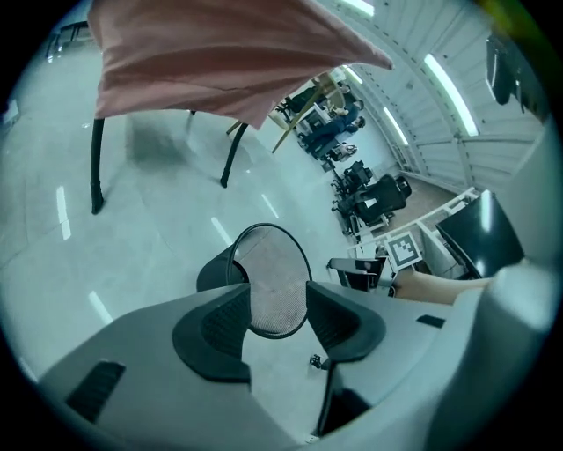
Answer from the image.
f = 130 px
- So how far away from us is the point at 212,123 in this picture? Roughly is fine.
- That's 0.7m.
- closer one? the point at 328,216 / the point at 313,144
- The point at 328,216 is closest.
- Where along the depth axis is the point at 197,279, counting from the camera? Roughly is fine.
- 0.3m from the camera.
- Need to know if the point at 368,124 is further from the camera than the point at 306,205. Reply YES or NO.
- YES.
- What distance separates the point at 313,144 from the point at 368,124? Roughly is fine.
- Somewhere around 3.4m.
- Estimate, in the real 3D scene, the distance from the point at 328,216 to the point at 197,279. Roughly is fine.
- Straight line: 1.6m.
